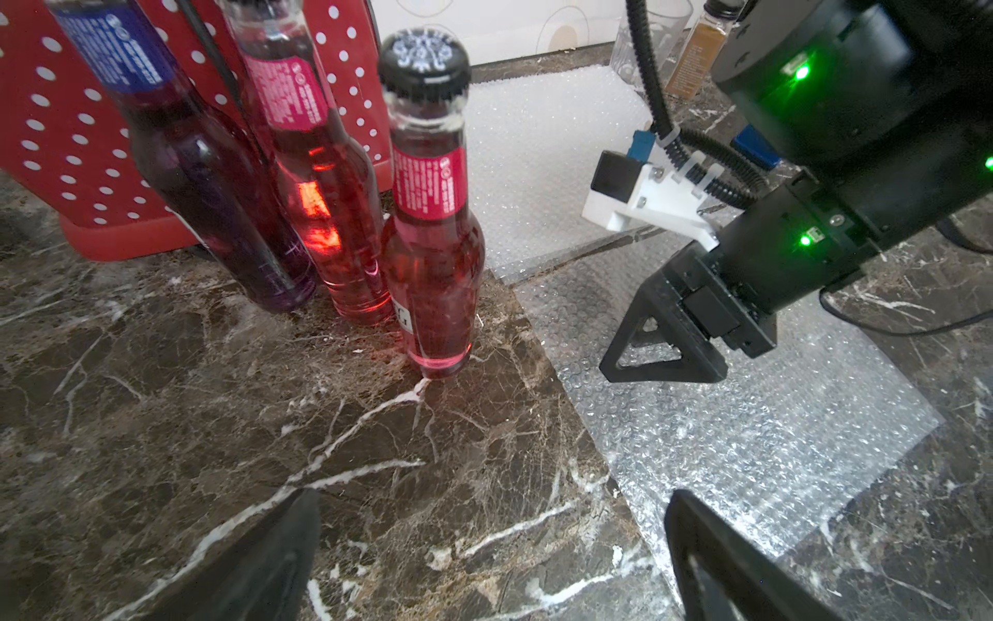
The bottle located at (198, 162) sits 21.0 centimeters from the gripper's fingertips.
Distance from the fingertips to the dark cap located at (425, 72): 11.5 centimeters.
To line up with the bubble wrap sheet located at (777, 441), the gripper must shift right.
